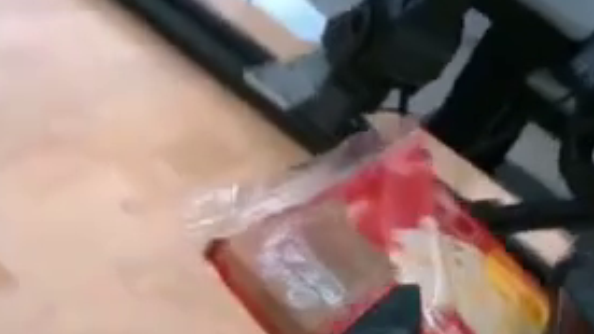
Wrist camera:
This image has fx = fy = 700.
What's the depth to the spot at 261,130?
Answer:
25 in.
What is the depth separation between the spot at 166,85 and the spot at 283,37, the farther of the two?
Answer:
6 in.
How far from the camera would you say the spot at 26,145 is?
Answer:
20 in.
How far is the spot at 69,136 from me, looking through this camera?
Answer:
21 in.
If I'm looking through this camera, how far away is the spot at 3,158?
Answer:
19 in.
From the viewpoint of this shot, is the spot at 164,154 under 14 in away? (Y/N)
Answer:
N.
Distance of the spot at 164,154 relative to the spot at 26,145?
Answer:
4 in.
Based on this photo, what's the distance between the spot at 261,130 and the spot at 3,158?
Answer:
9 in.
